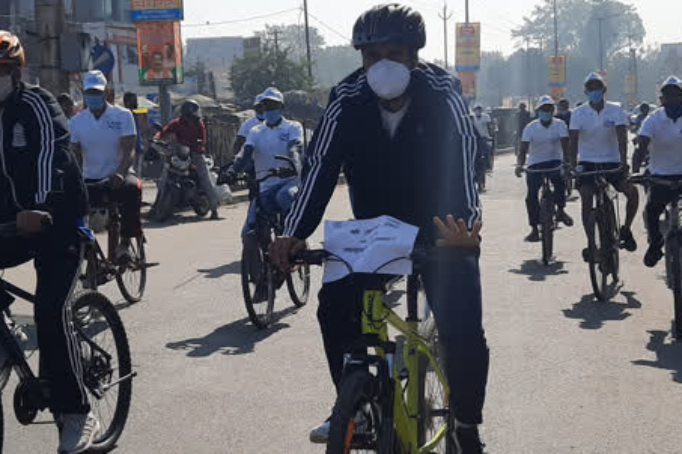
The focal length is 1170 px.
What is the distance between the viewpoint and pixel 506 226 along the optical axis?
18.1 metres

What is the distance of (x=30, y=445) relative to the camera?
593 centimetres

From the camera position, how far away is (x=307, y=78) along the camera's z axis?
62.3m

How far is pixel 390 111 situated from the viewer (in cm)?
429

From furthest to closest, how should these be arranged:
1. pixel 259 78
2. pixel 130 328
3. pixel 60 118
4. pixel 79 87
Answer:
pixel 259 78
pixel 79 87
pixel 130 328
pixel 60 118

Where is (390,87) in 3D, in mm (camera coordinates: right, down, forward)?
(175, -490, 4147)

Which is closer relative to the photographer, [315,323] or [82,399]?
[82,399]

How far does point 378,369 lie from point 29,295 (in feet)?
6.64

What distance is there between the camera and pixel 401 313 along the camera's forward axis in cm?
970

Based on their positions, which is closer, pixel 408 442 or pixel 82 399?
pixel 408 442

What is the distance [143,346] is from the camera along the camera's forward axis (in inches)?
341

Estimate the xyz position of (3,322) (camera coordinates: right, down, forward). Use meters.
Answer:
(-1.45, 0.41, 5.03)

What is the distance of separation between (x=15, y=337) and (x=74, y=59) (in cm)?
1069

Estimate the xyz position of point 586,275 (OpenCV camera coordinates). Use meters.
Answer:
(2.55, 0.51, 12.24)

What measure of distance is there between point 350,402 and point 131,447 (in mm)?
2638

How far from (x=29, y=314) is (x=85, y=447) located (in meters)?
4.91

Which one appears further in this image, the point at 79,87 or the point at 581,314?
the point at 79,87

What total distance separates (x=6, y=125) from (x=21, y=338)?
0.99 m

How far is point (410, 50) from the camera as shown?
424 centimetres

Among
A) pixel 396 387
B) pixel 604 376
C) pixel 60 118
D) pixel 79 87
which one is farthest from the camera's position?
pixel 79 87

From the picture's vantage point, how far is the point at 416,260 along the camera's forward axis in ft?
13.3

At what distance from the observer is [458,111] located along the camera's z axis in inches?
166

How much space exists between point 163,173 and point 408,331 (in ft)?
54.2
